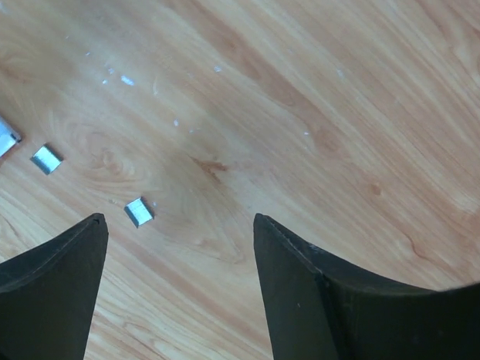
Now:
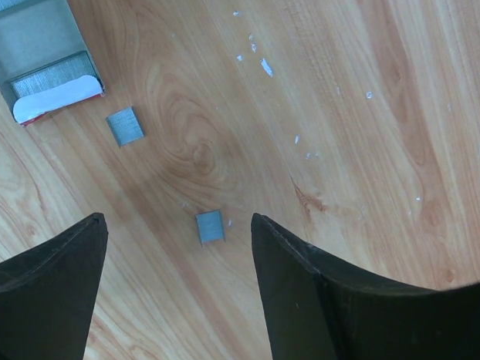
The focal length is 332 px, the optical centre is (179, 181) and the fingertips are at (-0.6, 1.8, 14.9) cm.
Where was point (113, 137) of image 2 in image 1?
[42, 169]
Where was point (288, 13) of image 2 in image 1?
[124, 38]
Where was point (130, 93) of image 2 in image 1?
[41, 135]
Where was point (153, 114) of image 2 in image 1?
[62, 143]
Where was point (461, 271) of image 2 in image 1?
[385, 181]
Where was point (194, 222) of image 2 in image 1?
[127, 211]
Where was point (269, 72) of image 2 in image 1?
[131, 83]
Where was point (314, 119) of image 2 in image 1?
[182, 103]
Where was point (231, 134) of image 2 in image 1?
[123, 137]
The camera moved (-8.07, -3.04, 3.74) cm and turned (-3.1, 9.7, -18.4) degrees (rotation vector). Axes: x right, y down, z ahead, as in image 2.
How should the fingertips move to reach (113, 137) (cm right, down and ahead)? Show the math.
Match in image 1: (42, 169)
Lens distortion: small
With the camera's turn undone = (42, 169) rotated by (3.1, -9.7, 18.4) degrees = (-14, 93)
Shift in x = -14 − 113 = -127 px
Pixels from centre = -14 − 179 = -193 px
Depth = (focal length × move right − pixels from centre × move ahead) / shift = (332 × (-8.07) − (-193) × 3.74) / (-127) = (-2679.24 − (-721.82)) / (-127) = -1957.42 / (-127) = 15.4 cm
Right of the camera = (x − centre x) × depth / focal length = (113 − 179) × 15.4 / 332 = -3.1 cm
Down from the camera = (y − centre y) × depth / focal length = (137 − 181) × 15.4 / 332 = -2.0 cm
Offset = (right, down, depth) − fingertips = (-3.1, -2.0, 15.4) − (-0.6, 1.8, 14.9) = (-2.5, -3.8, 0.5) cm
Between the fingers? no
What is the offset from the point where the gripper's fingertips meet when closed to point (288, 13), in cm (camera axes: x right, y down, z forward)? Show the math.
Match in image 1: (124, 38)
Lens distortion: small
With the camera's turn undone = (124, 38) rotated by (3.1, -9.7, 18.4) degrees = (118, -9)
Shift in x = 118 − 288 = -170 px
Pixels from centre = 118 − 179 = -61 px
Depth = (focal length × move right − pixels from centre × move ahead) / shift = (332 × (-8.07) − (-61) × 3.74) / (-170) = (-2679.24 − (-228.14)) / (-170) = -2451.1 / (-170) = 14.4 cm
Right of the camera = (x − centre x) × depth / focal length = (288 − 179) × 14.4 / 332 = 4.7 cm
Down from the camera = (y − centre y) × depth / focal length = (13 − 181) × 14.4 / 332 = -7.3 cm
Offset = (right, down, depth) − fingertips = (4.7, -7.3, 14.4) − (-0.6, 1.8, 14.9) = (5.3, -9.1, -0.5) cm
Between the fingers? no
